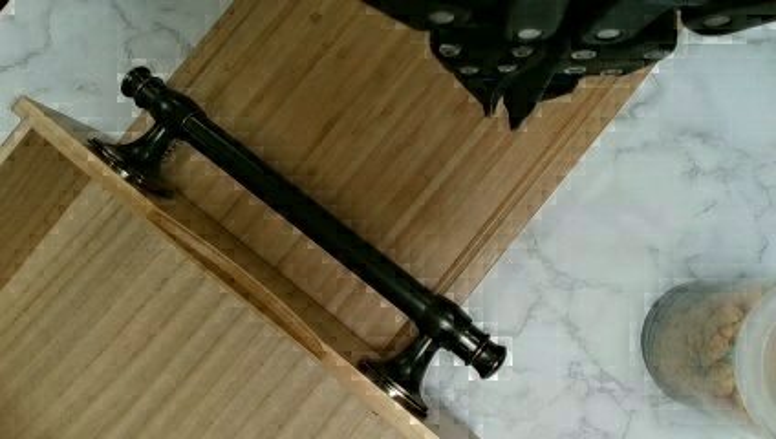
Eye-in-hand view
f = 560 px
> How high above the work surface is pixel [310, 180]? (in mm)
17
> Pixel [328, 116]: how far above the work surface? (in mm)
17
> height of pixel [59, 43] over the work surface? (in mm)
0
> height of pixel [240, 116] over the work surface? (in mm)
18
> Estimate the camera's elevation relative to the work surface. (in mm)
451
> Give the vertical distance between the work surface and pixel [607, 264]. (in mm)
0
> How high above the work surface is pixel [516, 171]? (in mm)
17
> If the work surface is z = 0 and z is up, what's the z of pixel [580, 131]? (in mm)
17
